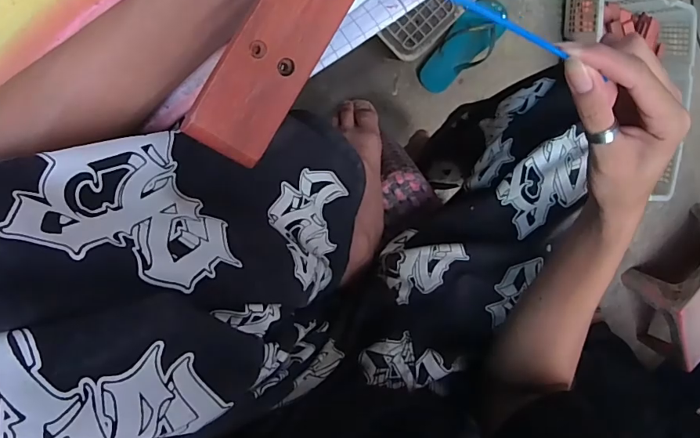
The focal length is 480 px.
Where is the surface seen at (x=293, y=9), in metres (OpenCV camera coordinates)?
(-0.023, -0.087, 0.186)

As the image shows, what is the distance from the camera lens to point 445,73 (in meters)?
1.001

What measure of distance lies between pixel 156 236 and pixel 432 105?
0.911 m

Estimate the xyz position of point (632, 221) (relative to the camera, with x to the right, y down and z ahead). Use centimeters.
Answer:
(19.1, 1.1, 28.8)

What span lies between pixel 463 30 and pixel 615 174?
2.609 feet

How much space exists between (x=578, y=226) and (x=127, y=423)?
0.313 meters

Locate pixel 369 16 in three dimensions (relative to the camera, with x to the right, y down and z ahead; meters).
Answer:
(0.013, -0.117, 0.264)

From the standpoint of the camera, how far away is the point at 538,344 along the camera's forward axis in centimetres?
37.6

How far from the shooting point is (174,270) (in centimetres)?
18.2

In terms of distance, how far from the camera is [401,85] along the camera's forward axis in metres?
1.009

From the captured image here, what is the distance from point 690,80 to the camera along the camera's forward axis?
37.16 inches

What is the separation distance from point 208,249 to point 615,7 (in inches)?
43.68

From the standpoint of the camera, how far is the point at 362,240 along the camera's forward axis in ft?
1.536

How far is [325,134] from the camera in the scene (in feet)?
1.152

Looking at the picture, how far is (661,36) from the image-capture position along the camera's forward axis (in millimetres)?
999

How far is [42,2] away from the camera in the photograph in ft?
0.705
